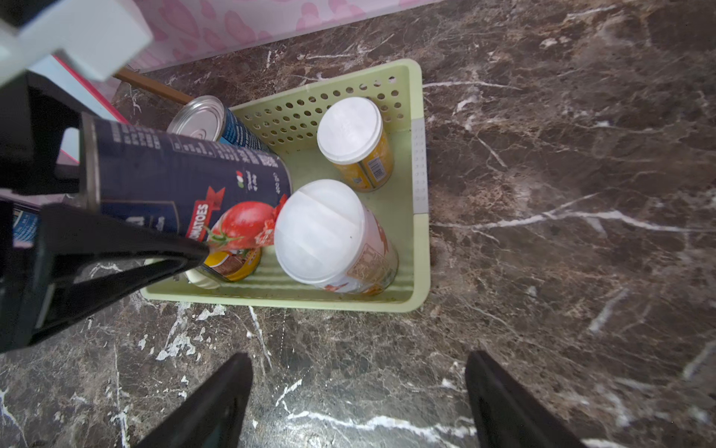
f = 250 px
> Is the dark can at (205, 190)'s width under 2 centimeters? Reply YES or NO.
NO.
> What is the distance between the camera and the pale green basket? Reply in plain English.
It's about 30.4 centimeters away.
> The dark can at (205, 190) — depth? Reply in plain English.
Estimated at 14.8 centimeters.
